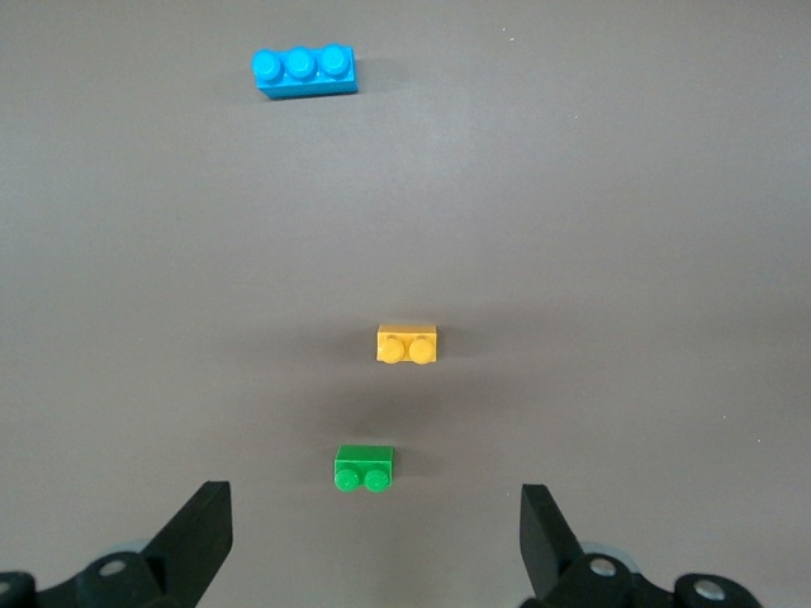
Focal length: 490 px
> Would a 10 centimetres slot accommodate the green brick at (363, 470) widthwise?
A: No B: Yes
B
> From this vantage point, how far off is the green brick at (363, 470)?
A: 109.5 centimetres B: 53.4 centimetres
B
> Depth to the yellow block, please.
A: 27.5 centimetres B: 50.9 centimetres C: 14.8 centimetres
B
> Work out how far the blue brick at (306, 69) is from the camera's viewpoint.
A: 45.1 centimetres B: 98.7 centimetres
A
